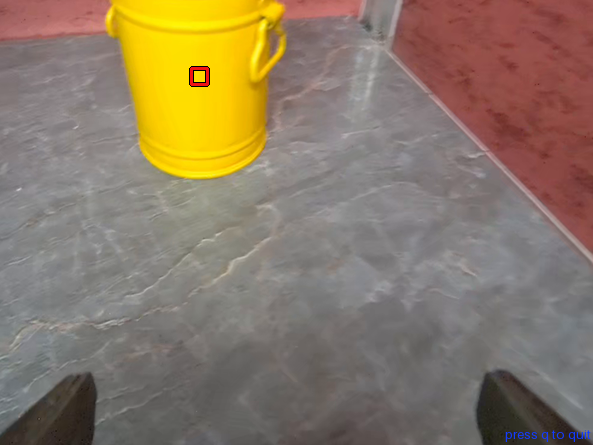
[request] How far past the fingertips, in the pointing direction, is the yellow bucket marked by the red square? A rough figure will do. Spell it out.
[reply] Sixteen centimetres
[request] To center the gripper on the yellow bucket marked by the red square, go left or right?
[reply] Left
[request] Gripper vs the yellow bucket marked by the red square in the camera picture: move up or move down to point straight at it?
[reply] Up
